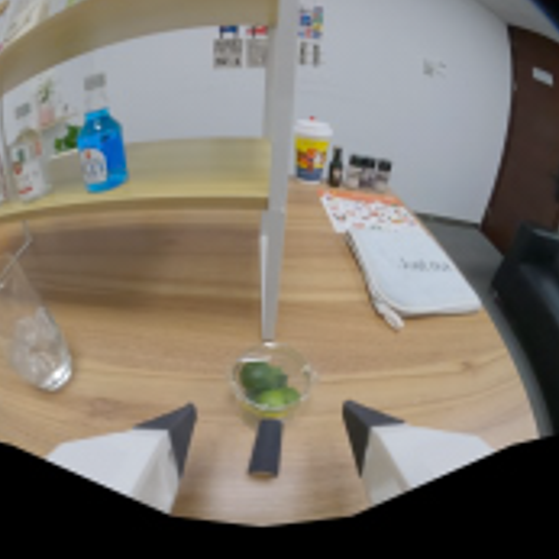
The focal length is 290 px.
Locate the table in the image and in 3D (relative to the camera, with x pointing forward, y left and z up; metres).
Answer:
(192, 273), at (0.363, 0.115, 0.008)

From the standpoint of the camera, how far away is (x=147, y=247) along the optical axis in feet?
1.316

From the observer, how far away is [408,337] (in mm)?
304

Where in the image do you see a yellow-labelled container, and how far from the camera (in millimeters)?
(315, 153), 573 millimeters

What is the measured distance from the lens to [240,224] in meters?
0.471

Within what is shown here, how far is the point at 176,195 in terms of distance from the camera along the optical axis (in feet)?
0.594

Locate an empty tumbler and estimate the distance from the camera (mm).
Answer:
(27, 327), 154 mm

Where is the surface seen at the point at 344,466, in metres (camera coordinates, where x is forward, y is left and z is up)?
(0.191, -0.056, -0.155)

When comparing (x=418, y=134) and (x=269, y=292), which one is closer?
(x=269, y=292)

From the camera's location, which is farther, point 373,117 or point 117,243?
point 373,117

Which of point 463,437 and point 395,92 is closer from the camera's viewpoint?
point 463,437

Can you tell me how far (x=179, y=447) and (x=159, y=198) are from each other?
6.23 inches

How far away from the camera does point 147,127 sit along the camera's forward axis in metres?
1.665

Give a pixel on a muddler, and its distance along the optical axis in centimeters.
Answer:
[266, 450], 16.1 centimeters

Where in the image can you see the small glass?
(269, 386)

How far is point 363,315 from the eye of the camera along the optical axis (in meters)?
0.329

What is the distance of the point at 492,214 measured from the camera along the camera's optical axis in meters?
2.094

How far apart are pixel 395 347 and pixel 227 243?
277 millimetres

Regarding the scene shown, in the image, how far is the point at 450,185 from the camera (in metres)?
2.084

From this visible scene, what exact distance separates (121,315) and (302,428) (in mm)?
235

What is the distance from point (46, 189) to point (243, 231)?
0.311m

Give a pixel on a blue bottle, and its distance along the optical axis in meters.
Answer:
(101, 153), 0.165 meters

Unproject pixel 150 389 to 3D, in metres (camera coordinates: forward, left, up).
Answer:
(0.230, 0.119, -0.104)
